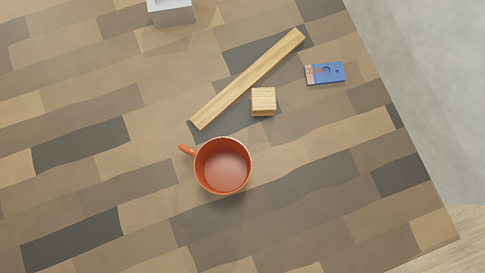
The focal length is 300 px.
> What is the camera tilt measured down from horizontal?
79 degrees
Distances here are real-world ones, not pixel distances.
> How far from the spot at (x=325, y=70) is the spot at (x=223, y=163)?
27.1 centimeters
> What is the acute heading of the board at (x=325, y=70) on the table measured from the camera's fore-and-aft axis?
79 degrees
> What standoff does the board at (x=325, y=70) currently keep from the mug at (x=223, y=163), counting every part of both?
18.6 centimeters
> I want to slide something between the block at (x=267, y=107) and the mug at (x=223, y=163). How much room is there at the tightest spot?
7.0 centimeters
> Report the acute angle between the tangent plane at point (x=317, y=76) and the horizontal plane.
0 degrees
